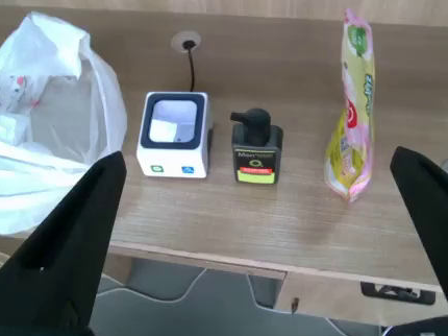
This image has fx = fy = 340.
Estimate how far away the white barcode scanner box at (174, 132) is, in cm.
49.8
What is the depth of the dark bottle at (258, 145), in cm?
41.6
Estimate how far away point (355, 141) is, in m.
0.334
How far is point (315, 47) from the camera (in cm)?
60.7
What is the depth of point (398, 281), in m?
0.433
